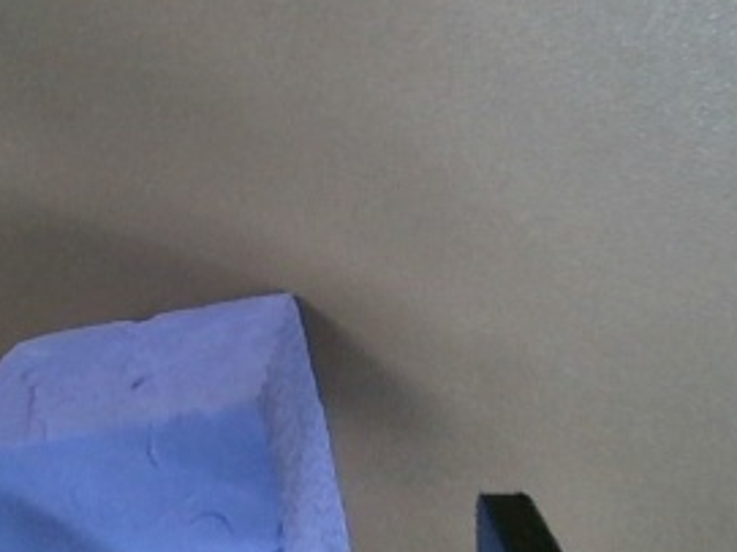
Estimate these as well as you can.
**Which sits further from the lens, point (47, 518) or point (365, 382)?**
point (365, 382)

**How far into the scene is point (368, 547), counting from the camera? I need it in millimetres.**
230 mm

**Say the depth of point (123, 28). I need it in millimetres.**
199 mm

**What is the direct line distance between point (368, 547) and point (365, 382)? I need it in millimetres.**
36 mm

**For the log: distance between point (504, 436) and point (360, 458)? I need it in millimetres.**
29 mm

